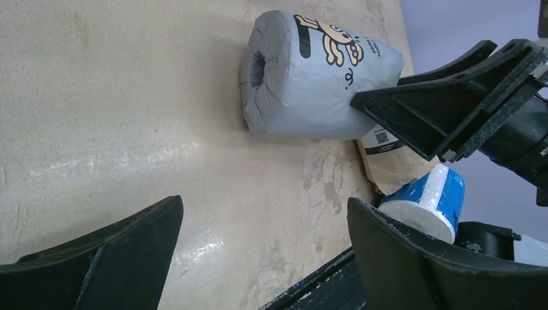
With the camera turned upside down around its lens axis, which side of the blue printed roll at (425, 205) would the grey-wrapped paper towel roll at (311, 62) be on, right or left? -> right
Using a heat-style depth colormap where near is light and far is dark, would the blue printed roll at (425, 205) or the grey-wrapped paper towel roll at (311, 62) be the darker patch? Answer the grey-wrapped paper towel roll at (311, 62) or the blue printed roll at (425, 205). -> the blue printed roll
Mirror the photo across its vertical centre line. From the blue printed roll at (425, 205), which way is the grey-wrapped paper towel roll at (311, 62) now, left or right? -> right
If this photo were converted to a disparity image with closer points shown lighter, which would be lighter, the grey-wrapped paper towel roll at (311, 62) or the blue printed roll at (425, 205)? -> the grey-wrapped paper towel roll
